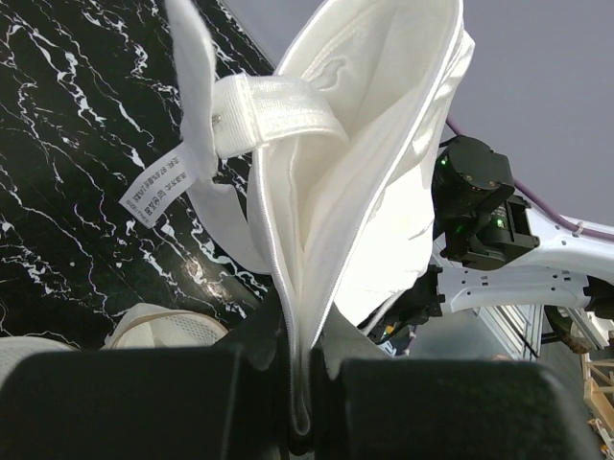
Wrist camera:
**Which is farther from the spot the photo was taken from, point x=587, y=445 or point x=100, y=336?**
point x=100, y=336

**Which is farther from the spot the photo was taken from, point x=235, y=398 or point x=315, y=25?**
point x=315, y=25

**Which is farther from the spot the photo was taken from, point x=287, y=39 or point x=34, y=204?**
point x=287, y=39

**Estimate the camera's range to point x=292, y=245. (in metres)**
roughly 0.098 m

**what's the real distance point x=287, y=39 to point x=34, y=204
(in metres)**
roughly 0.593 m

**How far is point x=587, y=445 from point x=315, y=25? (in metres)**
roughly 0.122 m

